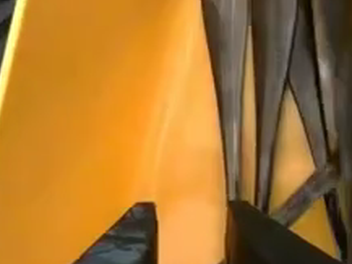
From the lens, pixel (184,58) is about 0.197 meters away.
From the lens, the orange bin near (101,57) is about 0.166 meters away.
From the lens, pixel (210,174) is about 0.190 meters away.
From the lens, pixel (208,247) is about 0.188 meters away.
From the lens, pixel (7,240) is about 0.142 meters away.
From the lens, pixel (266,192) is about 0.181 meters away.
